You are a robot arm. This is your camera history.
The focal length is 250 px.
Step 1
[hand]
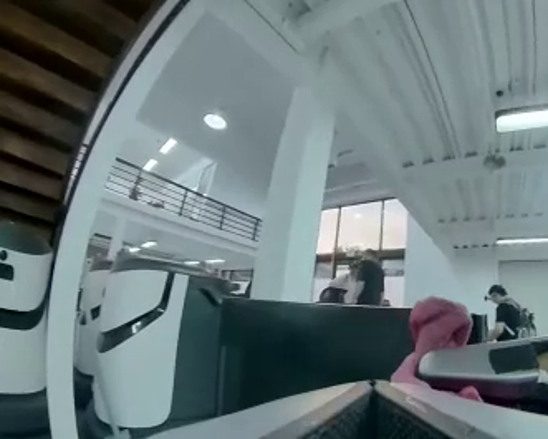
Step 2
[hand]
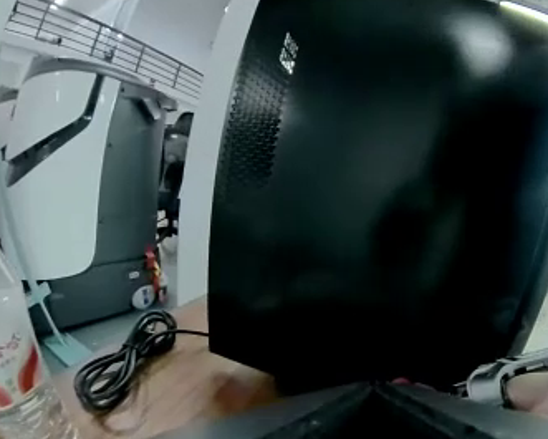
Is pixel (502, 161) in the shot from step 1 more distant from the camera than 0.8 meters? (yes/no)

Yes

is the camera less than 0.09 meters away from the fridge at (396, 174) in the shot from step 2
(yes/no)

No

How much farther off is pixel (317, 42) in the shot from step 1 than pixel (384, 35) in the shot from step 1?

0.22 meters

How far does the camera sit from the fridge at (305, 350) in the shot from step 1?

0.29 meters

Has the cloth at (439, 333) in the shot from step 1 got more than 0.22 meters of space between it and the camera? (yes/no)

No

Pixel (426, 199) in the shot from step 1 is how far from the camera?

3.20 meters

